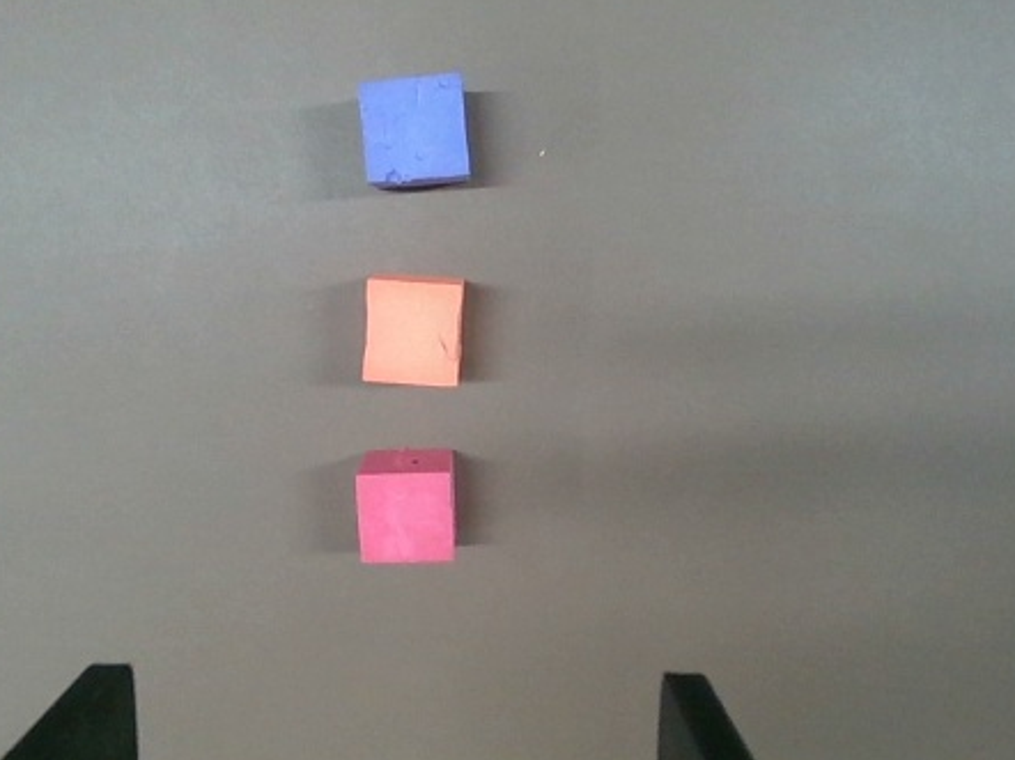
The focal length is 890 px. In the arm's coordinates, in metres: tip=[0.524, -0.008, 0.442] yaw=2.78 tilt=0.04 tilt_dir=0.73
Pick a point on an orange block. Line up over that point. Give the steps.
Orange block: pixel (414, 313)
Spot straight below the gripper: (452, 397)
Offset right in the image ~ -0.022 m
Offset up in the image ~ 0.060 m
Image right, in the arm's axes = (cos(yaw), sin(yaw)) = (cos(2.78), sin(2.78)) = (-0.935, 0.354)
Image up, in the arm's axes = (-sin(yaw), cos(yaw)) = (-0.354, -0.935)
Move = offset right * image right + offset up * image up = -0.022 * (-0.935, 0.354) + 0.060 * (-0.354, -0.935) = (-0.001, -0.064) m
Goal = tip + move = (0.524, -0.008) + (-0.001, -0.064) = (0.523, -0.072) m
Distance to move = sqrt((-0.001)**2 + (-0.064)**2) = 0.064 m
Lined up before the move (within 0.02 m)? 0.064 >= 0.02, so no
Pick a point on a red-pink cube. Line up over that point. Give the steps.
Red-pink cube: pixel (405, 485)
Spot straight below the gripper: (452, 397)
Offset right in the image ~ -0.029 m
Offset up in the image ~ -0.048 m
Image right, in the arm's axes = (cos(yaw), sin(yaw)) = (cos(2.78), sin(2.78)) = (-0.935, 0.354)
Image up, in the arm's axes = (-sin(yaw), cos(yaw)) = (-0.354, -0.935)
Move = offset right * image right + offset up * image up = -0.029 * (-0.935, 0.354) + (-0.048) * (-0.354, -0.935) = (0.044, 0.035) m
Goal = tip + move = (0.524, -0.008) + (0.044, 0.035) = (0.568, 0.027) m
Distance to move = sqrt(0.044**2 + 0.035**2) = 0.056 m
Lined up before the move (within 0.02 m)? 0.056 >= 0.02, so no
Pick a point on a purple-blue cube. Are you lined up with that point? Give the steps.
Purple-blue cube: pixel (414, 125)
Spot straight below the gripper: (452, 397)
Offset right in the image ~ -0.018 m
Offset up in the image ~ 0.172 m
Image right, in the arm's axes = (cos(yaw), sin(yaw)) = (cos(2.78), sin(2.78)) = (-0.935, 0.354)
Image up, in the arm's axes = (-sin(yaw), cos(yaw)) = (-0.354, -0.935)
Move = offset right * image right + offset up * image up = -0.018 * (-0.935, 0.354) + 0.172 * (-0.354, -0.935) = (-0.044, -0.167) m
Goal = tip + move = (0.524, -0.008) + (-0.044, -0.167) = (0.480, -0.175) m
Distance to move = sqrt((-0.044)**2 + (-0.167)**2) = 0.173 m
Lined up (within 0.02 m)? 0.173 >= 0.02, so no
